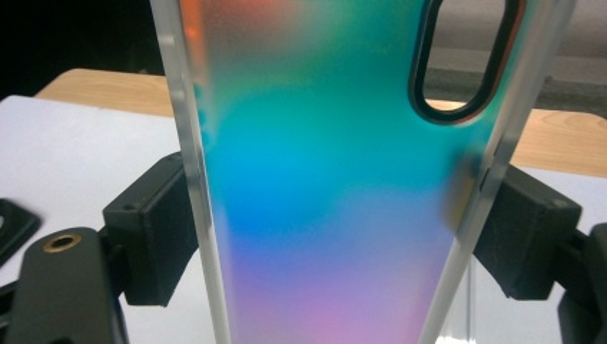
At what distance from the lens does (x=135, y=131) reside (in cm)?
39.2

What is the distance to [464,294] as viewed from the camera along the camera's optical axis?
0.214 meters

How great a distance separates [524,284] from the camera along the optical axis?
78mm

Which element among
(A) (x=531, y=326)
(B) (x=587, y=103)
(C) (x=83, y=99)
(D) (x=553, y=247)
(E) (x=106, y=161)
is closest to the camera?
(D) (x=553, y=247)

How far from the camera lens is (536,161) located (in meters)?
0.305

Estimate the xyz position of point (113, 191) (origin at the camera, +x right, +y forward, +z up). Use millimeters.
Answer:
(-205, 335, -21)

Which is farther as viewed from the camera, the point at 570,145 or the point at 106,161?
the point at 106,161

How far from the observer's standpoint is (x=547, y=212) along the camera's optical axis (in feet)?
0.234

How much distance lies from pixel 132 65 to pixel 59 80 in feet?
3.224

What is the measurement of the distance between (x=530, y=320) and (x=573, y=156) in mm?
189

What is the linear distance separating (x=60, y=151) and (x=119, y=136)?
7.8 centimetres

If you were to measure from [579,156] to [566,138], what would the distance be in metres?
0.025

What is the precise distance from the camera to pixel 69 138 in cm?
40.5

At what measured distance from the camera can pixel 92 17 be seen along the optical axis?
1221 millimetres

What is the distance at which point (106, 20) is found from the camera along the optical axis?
126.6cm

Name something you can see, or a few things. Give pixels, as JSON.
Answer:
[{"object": "case", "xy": [337, 165]}]

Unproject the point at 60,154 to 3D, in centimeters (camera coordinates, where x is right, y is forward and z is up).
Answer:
(-30.5, 38.9, 2.2)

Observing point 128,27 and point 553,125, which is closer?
point 553,125
